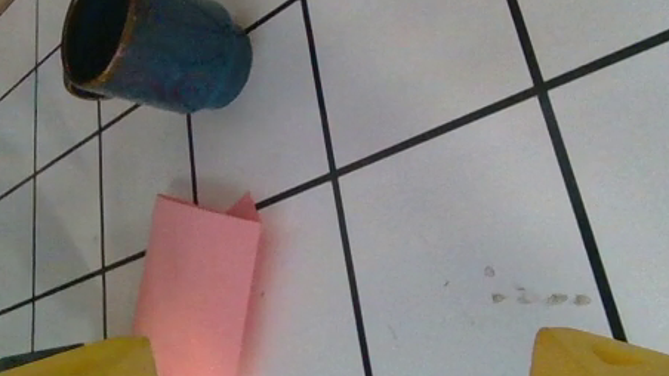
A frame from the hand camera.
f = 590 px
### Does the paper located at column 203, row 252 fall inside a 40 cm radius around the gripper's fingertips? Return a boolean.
true

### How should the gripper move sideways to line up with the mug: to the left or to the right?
left

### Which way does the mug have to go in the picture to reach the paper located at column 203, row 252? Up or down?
down

